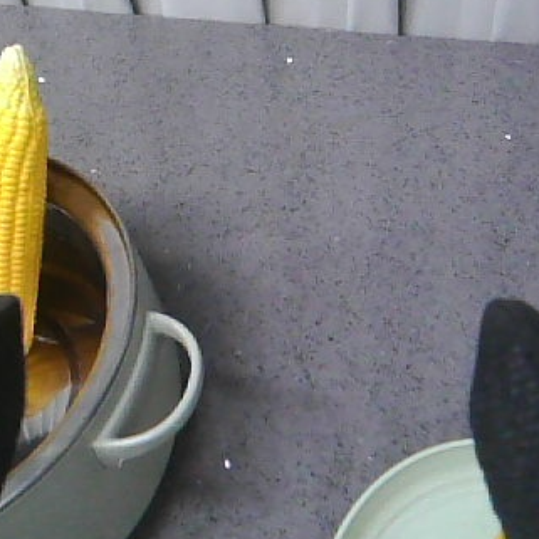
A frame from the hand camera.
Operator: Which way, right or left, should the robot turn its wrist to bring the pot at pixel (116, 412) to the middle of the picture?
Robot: Left
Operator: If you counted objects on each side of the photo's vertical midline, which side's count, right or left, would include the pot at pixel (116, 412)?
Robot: Left
